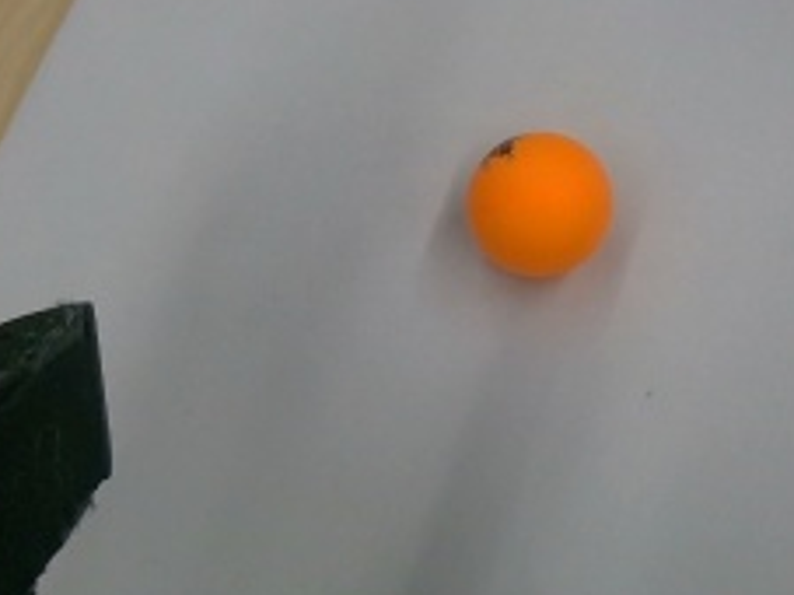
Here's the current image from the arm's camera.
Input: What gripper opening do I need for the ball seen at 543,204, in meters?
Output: ~0.038 m
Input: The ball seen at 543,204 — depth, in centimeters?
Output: ~19.8 cm
